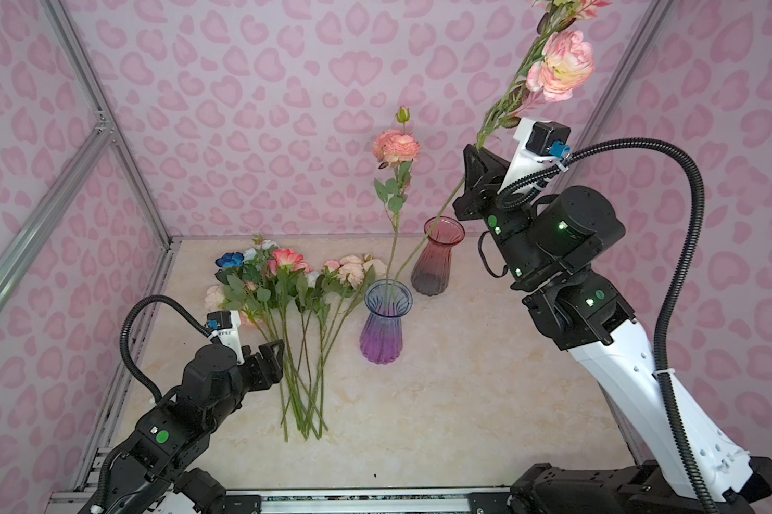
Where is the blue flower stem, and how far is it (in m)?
(227, 259), 1.045 m
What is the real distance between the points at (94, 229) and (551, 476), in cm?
106.6
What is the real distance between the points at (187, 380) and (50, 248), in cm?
51.0
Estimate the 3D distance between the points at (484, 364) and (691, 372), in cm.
38.0
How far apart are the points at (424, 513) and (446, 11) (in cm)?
101.5
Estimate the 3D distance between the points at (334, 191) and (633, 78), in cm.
74.1
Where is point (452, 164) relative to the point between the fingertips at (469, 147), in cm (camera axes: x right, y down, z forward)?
-2.2, 2.3, 0.5
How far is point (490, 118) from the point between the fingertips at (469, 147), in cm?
5.2
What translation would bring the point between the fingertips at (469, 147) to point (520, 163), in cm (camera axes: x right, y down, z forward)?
2.6, 4.8, -9.3
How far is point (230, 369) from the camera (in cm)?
52.3
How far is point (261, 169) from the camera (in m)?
1.082
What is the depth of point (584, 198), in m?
0.394
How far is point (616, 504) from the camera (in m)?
0.483
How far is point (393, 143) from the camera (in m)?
0.745
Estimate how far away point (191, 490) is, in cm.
65.1
